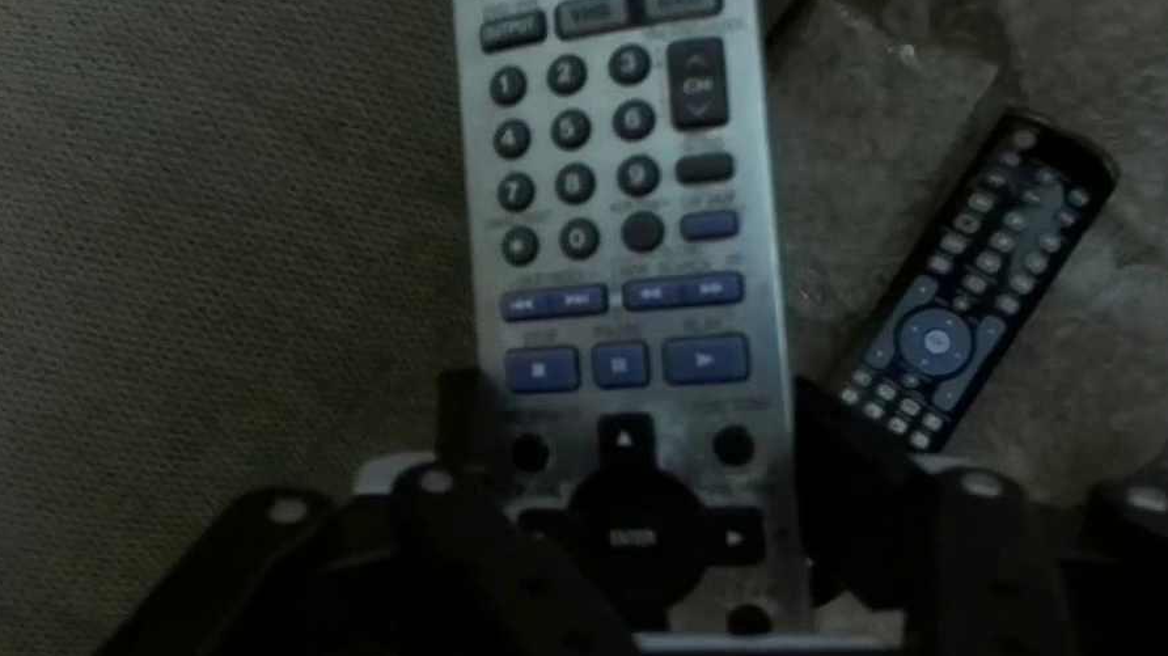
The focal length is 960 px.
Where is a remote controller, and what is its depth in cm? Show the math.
Pixel: (1037, 182)
Edge pixels: (919, 242), (1029, 315)
Size in pixels = sqrt((1029 - 919)**2 + (315 - 242)**2) = 132 px
Actual size ~ 4.8 cm
Distance from the camera = focal length * actual size / size in pixels = 960 * 4.8 / 132 = 34.9 cm
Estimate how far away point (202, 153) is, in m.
0.284
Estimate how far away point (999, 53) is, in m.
0.383
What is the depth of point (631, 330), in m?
0.152
